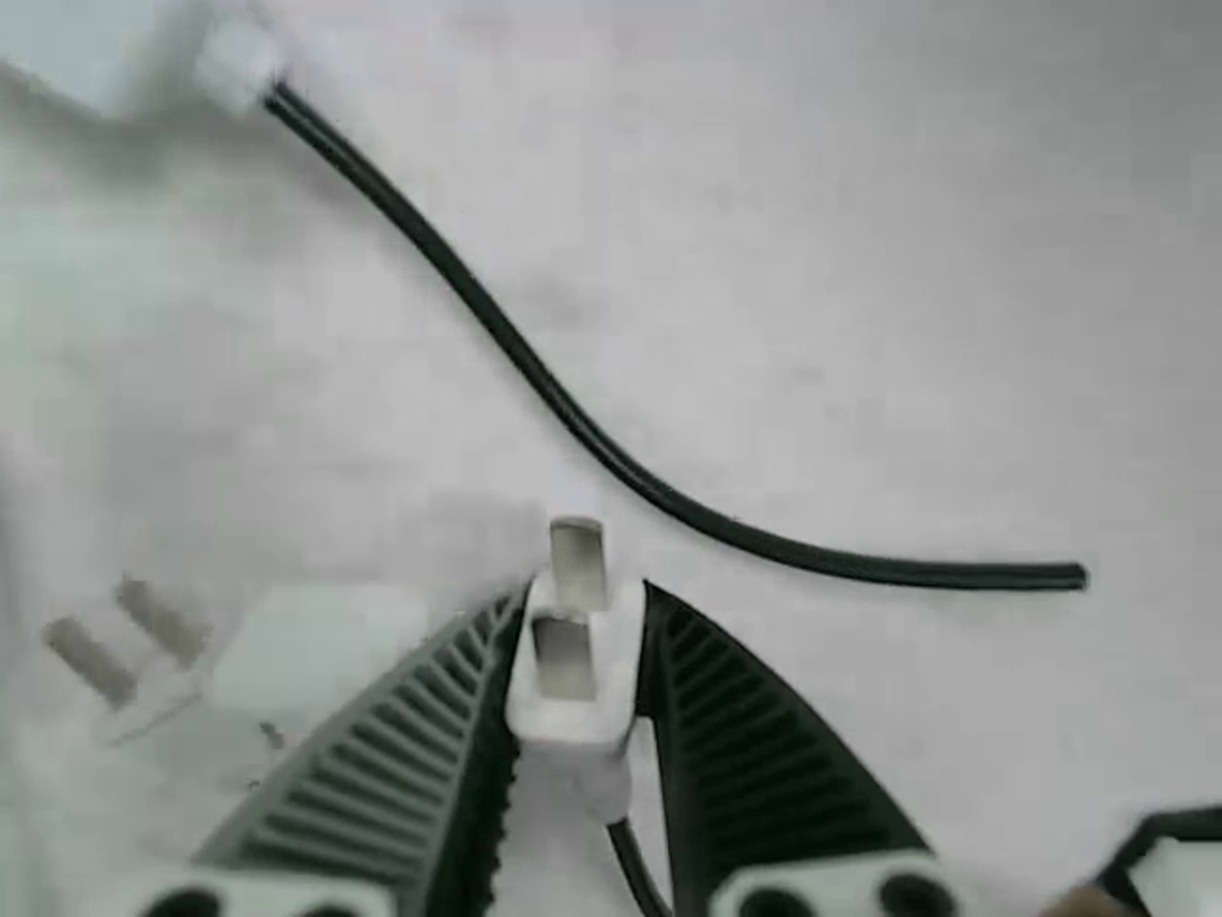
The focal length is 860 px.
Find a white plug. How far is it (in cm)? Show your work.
Location: (569, 707)
Endpoints: (513, 664), (639, 674)
Size in the image = √((639 − 513)² + (674 − 664)²) = 126 px
Physical size ≈ 1.6 cm
Distance from the camera = focal length × physical size / size in the image = 860 × 1.6 / 126 = 10.9 cm
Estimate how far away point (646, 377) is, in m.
0.12
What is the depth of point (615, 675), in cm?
10.9
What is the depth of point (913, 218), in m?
0.11
